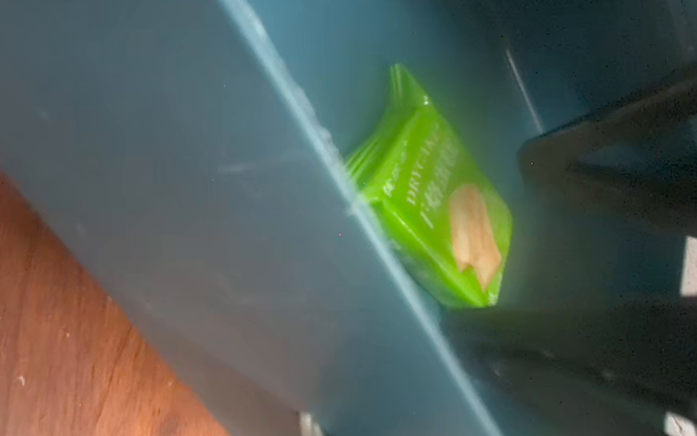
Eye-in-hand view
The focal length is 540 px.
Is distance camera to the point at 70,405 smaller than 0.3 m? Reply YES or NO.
YES

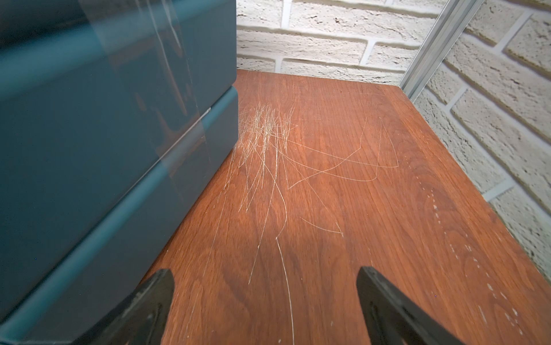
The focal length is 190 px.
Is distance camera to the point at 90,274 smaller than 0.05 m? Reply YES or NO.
NO

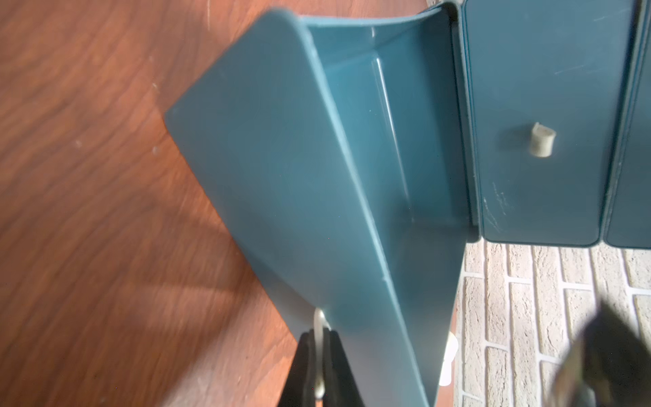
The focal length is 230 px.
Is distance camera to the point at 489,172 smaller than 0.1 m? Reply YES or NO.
NO

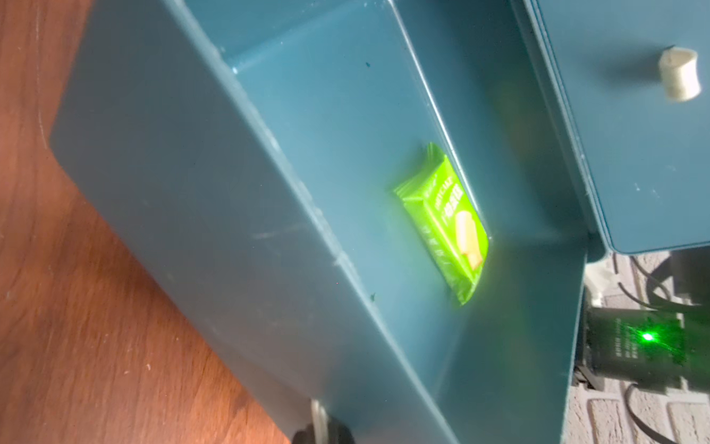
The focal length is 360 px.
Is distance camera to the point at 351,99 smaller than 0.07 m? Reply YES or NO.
NO

